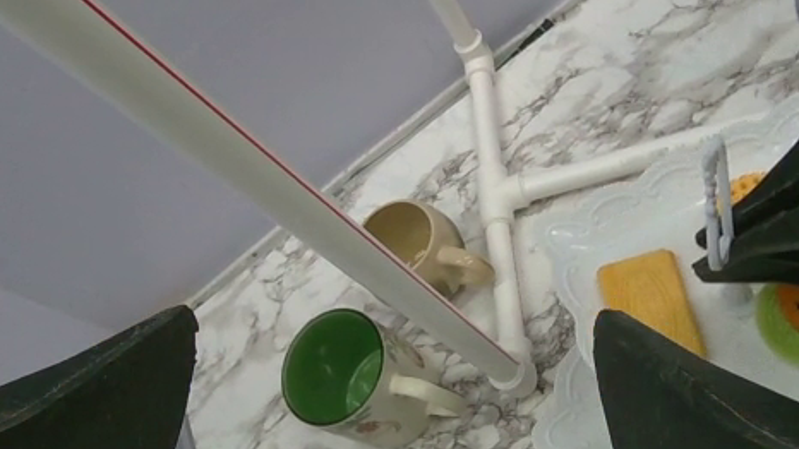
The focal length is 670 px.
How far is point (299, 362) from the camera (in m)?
0.592
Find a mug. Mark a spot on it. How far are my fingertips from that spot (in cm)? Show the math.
Where the fingertips would meet: at (393, 323), depth ≈ 14.9 cm
Mug: at (355, 383), depth ≈ 62.7 cm
Forward = object depth - fingertip depth = 62.7 - 14.9 = 47.8 cm
Right of the fingertips ≈ -5.7 cm
Down from the fingertips ≈ 11.6 cm
Total distance = √(forward² + right² + down²) = √(47.8² + (-5.7)² + 11.6²) = 49.5 cm
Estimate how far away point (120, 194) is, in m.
0.707
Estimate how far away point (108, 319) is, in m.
0.822
